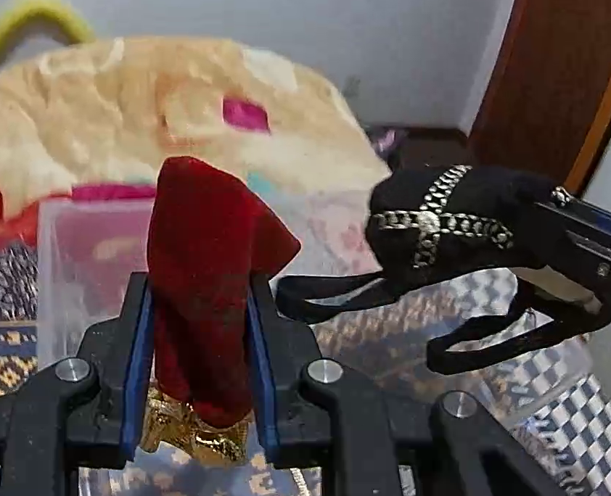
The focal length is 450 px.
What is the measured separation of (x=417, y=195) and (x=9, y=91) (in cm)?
68.2

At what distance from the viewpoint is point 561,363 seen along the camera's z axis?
12.04 inches

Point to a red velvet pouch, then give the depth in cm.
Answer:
[207,257], 9.9 cm

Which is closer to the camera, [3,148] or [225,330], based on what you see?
[225,330]

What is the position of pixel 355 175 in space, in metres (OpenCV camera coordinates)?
(0.081, -0.113, 0.705)

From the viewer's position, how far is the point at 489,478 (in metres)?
0.066

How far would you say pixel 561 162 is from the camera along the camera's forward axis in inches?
71.62

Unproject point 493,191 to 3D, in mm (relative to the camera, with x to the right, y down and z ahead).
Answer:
(67, -17, 148)

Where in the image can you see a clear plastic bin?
[83, 241]

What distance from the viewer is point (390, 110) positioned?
205.9cm

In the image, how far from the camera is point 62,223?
18.2 cm

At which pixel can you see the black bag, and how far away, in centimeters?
(440,224), 15.0 centimeters

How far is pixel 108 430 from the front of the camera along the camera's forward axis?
0.069 metres

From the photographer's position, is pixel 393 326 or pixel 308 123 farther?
pixel 308 123

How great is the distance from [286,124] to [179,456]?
631 millimetres

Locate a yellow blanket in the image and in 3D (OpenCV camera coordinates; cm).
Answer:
(127, 112), at (-27.1, -20.8, 62.2)

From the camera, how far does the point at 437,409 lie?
78 millimetres

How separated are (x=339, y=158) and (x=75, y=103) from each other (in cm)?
43.5

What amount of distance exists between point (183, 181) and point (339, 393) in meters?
0.055

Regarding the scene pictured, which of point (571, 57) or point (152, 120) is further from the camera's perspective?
point (571, 57)

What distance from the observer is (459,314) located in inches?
12.55
